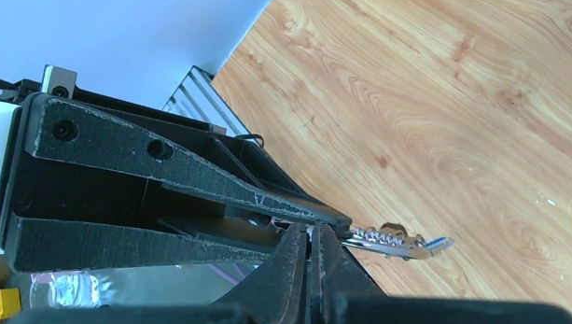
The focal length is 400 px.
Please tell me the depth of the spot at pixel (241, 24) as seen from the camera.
Close to 0.753 m.
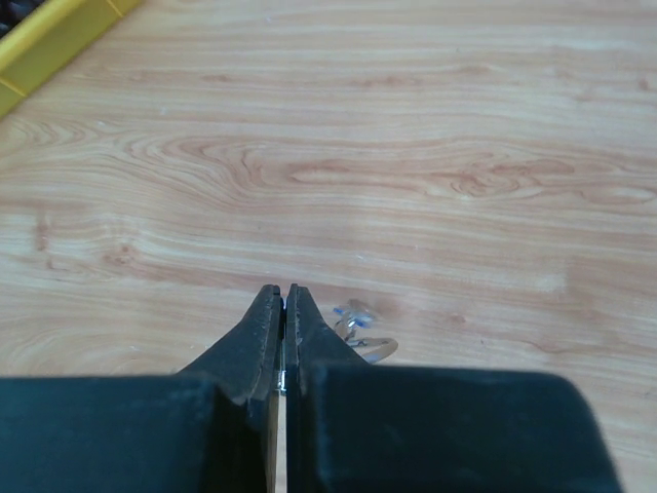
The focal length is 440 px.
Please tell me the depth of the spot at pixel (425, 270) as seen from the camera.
Close to 0.331 m.
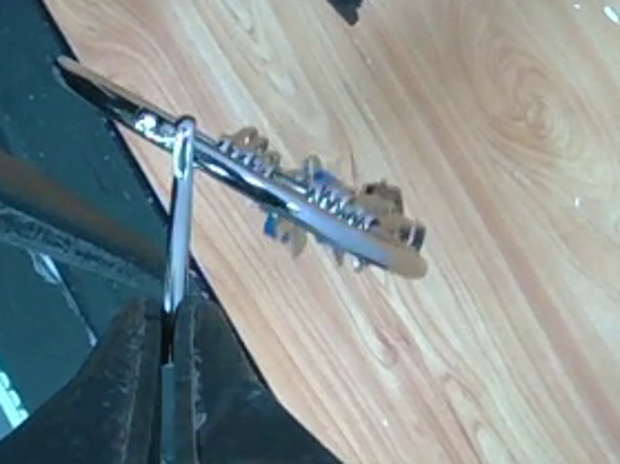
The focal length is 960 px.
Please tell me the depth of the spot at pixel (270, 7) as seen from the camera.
Close to 0.437 m.
